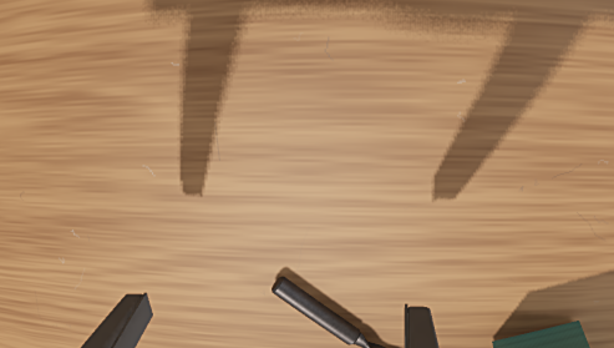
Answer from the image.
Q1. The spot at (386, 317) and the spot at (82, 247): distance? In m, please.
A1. Roughly 0.087 metres.

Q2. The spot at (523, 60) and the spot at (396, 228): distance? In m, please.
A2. Roughly 0.049 metres.

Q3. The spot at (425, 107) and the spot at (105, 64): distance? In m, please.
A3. Roughly 0.074 metres.

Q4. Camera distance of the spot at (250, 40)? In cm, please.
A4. Roughly 11.1 centimetres.

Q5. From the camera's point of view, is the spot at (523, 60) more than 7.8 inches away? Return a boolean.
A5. False

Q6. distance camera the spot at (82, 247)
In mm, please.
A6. Roughly 143 millimetres.

